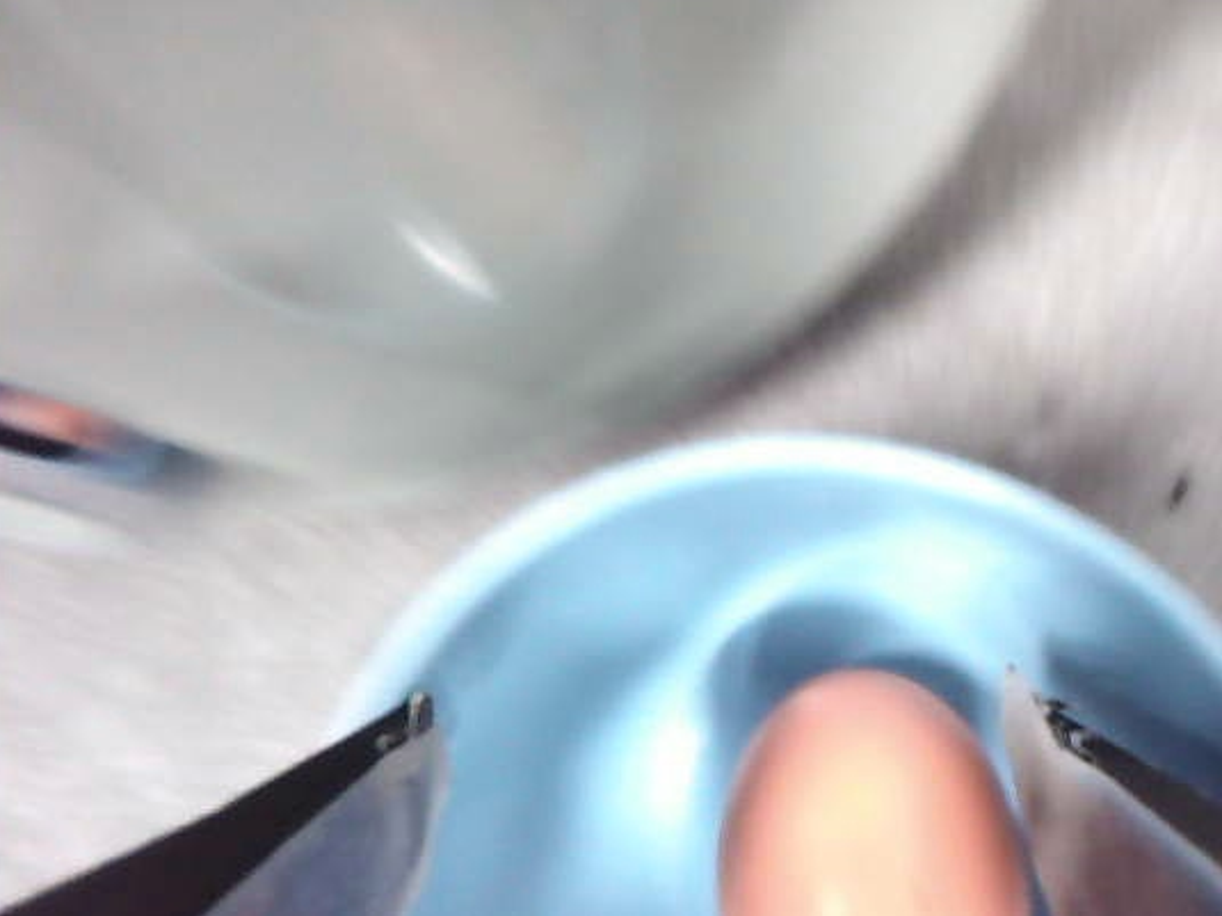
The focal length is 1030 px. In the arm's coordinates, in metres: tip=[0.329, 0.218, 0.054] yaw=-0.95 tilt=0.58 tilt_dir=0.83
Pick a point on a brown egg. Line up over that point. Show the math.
Brown egg: pixel (880, 857)
Going straight down, the gripper lands at: (748, 724)
Gap right in the picture ≈ 0.019 m
Gap up in the picture ≈ -0.017 m
Picture right, in the arm's axes = (cos(yaw), sin(yaw)) = (cos(-0.95), sin(-0.95)) = (0.582, -0.813)
Picture up, in the arm's axes = (-sin(yaw), cos(yaw)) = (0.813, 0.582)
Move = gap right × picture right + gap up × picture up = 0.019 × (0.582, -0.813) + (-0.017) × (0.813, 0.582) = (-0.003, -0.025) m
New position = tip + move = (0.329, 0.218) + (-0.003, -0.025) = (0.326, 0.193) m
Length of the move = √((-0.003)² + (-0.025)²) = 0.025 m
Lined up before moving (within 0.02 m)? 0.025 ≥ 0.02, so no
